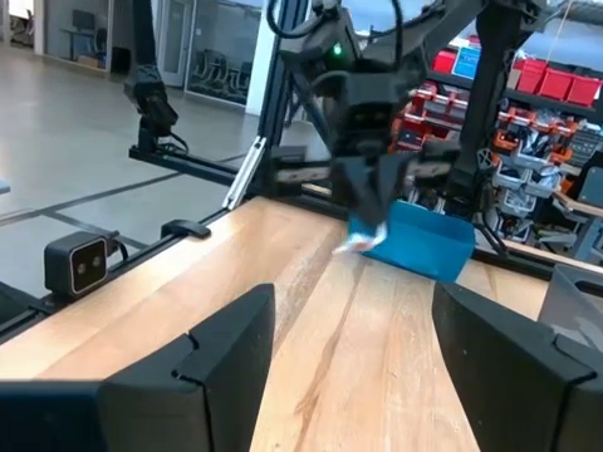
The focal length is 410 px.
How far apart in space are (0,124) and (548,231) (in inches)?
192.27

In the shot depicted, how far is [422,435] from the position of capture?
1.006 ft

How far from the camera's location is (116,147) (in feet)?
12.350

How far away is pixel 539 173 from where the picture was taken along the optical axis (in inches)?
78.47

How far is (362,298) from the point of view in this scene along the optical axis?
485mm

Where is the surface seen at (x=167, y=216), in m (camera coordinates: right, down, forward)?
(-0.843, -0.060, 2.600)

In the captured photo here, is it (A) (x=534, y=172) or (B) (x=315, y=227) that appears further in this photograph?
(A) (x=534, y=172)

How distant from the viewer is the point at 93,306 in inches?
14.55

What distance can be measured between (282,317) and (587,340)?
1.011 ft

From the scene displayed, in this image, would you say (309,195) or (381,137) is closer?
(381,137)

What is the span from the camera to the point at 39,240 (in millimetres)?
2009

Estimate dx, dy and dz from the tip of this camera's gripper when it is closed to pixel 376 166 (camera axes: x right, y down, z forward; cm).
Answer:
(5.6, -7.5, 27.2)

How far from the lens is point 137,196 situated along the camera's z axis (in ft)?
9.208

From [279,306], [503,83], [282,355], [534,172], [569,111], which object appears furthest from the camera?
[534,172]

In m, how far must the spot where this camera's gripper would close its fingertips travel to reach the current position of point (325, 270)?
0.427

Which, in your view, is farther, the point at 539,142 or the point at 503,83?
the point at 539,142

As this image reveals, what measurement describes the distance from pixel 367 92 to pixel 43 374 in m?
0.336

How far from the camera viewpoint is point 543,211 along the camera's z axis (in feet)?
7.278

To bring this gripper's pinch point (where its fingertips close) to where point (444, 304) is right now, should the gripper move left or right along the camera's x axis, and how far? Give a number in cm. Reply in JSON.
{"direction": "right", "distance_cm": 2.0}

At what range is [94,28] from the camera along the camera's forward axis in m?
5.253

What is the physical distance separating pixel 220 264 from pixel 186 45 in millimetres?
5271

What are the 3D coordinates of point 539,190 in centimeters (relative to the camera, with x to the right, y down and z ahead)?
(118.0, -17.8, 197.1)

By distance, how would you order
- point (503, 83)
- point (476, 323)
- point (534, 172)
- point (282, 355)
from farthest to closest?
1. point (534, 172)
2. point (503, 83)
3. point (282, 355)
4. point (476, 323)

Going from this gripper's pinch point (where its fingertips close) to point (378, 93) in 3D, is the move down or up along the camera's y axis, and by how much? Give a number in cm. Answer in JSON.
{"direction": "up", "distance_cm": 13.7}

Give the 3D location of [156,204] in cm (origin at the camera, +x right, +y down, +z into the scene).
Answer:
(-96.2, -14.6, 273.6)

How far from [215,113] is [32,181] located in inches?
109.42

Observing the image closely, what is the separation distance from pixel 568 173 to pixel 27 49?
6478mm
